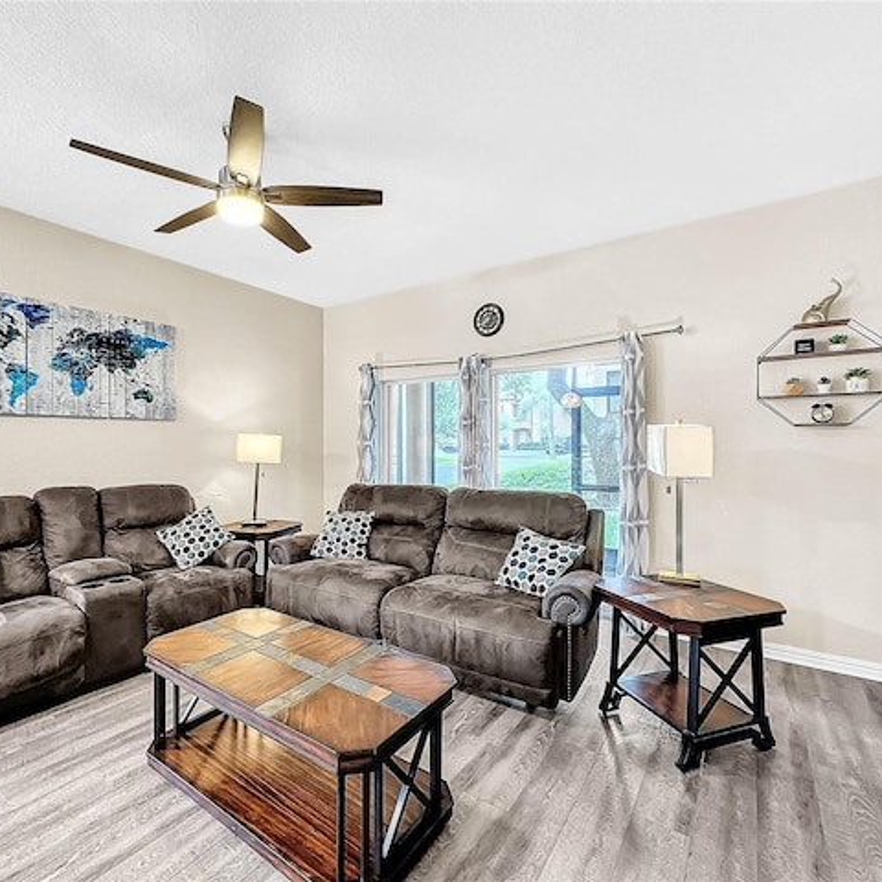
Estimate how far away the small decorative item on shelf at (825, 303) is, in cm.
316.4
